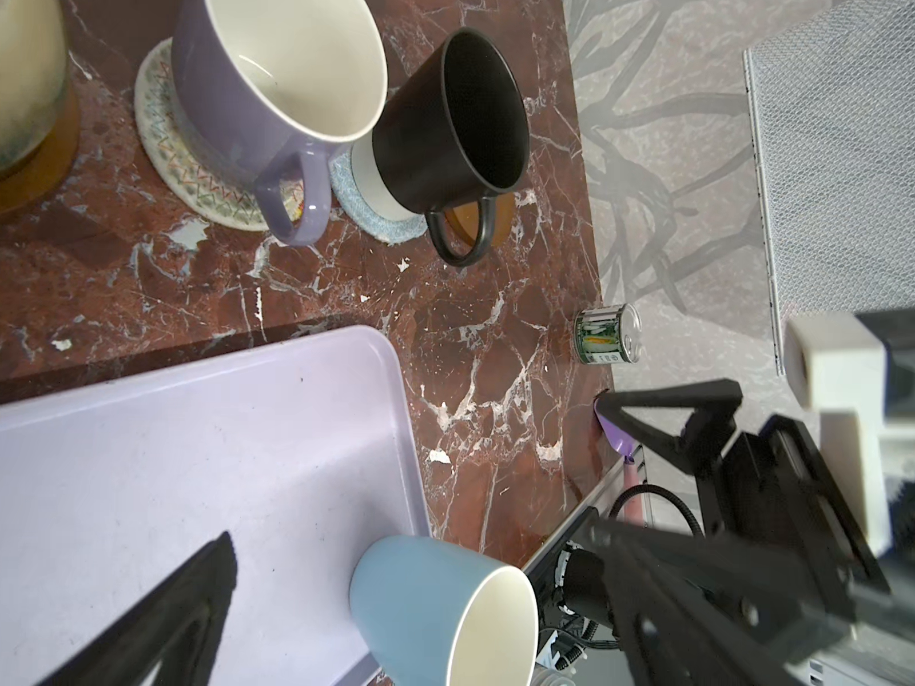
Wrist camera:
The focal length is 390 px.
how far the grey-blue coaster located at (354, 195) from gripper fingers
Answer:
9.8 inches
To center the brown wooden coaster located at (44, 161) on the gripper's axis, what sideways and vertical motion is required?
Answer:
6.4 inches to the left; 3.1 inches up
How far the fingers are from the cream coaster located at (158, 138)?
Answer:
9.0 inches
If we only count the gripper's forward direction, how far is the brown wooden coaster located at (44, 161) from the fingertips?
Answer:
4.7 inches
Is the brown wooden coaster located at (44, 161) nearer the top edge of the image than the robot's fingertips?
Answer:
yes
